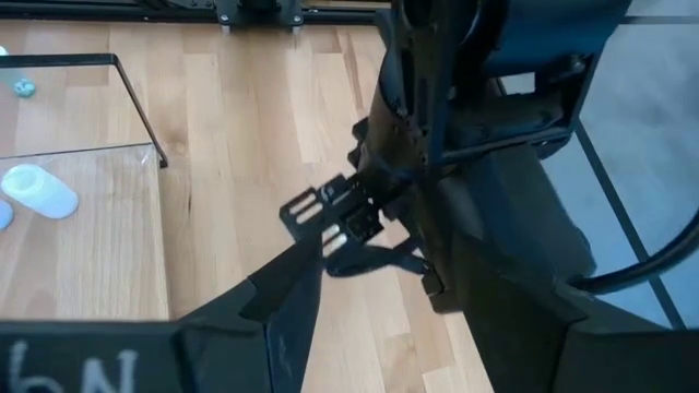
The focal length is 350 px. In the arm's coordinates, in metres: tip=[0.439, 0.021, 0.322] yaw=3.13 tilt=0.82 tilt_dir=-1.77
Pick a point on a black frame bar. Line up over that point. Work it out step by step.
Black frame bar: pixel (91, 59)
Spot straight below the gripper: (300, 331)
Error right in the picture ≈ -0.188 m
Error up in the picture ≈ 0.182 m
Picture right, in the arm's axes = (cos(yaw), sin(yaw)) = (cos(3.13), sin(3.13)) = (-1.000, 0.012)
Picture up, in the arm's axes = (-sin(yaw), cos(yaw)) = (-0.012, -1.000)
Move = error right × picture right + error up × picture up = -0.188 × (-1.000, 0.012) + 0.182 × (-0.012, -1.000) = (0.186, -0.184) m
New position = tip + move = (0.439, 0.021) + (0.186, -0.184) = (0.625, -0.163) m
Length of the move = √(0.186² + (-0.184)²) = 0.262 m
Lined up before the move (within 0.02 m)? 0.262 ≥ 0.02, so no
